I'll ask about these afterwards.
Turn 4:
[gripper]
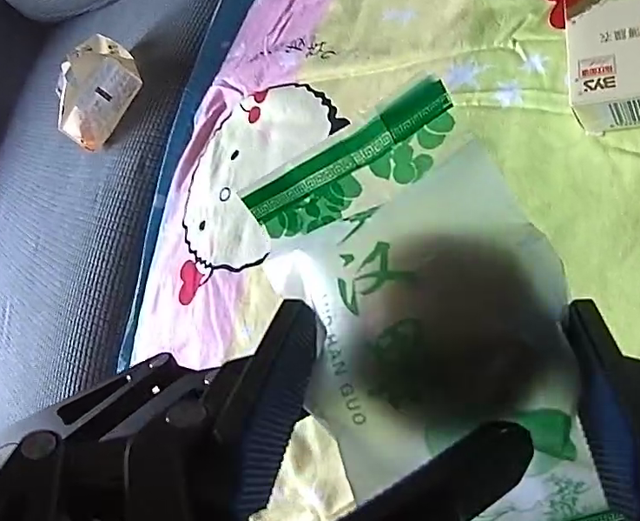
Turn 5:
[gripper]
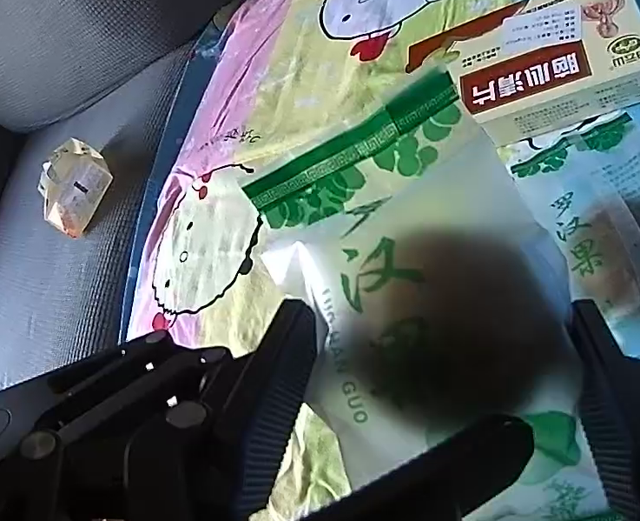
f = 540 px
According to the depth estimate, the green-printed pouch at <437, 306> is 11.0 cm from the camera.
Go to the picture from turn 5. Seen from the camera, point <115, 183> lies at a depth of 57.0 cm.
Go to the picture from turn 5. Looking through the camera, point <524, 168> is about 22.4 cm away.
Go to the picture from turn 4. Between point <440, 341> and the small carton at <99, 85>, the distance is 45.0 cm.
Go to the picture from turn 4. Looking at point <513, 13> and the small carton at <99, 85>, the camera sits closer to point <513, 13>.
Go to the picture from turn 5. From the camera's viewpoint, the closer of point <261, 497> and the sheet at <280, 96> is point <261, 497>.
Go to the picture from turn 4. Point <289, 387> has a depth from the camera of 10.5 cm.
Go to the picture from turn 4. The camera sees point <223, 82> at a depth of 39.1 cm.
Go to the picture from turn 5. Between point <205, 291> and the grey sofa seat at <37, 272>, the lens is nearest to point <205, 291>.
